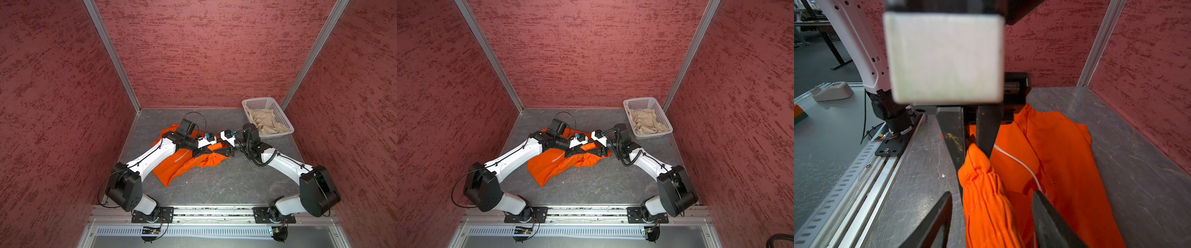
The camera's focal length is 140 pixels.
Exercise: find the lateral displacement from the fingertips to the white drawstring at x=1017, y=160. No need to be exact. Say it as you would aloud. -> right by seven centimetres
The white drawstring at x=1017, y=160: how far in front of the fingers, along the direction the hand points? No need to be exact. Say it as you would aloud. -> twenty-one centimetres
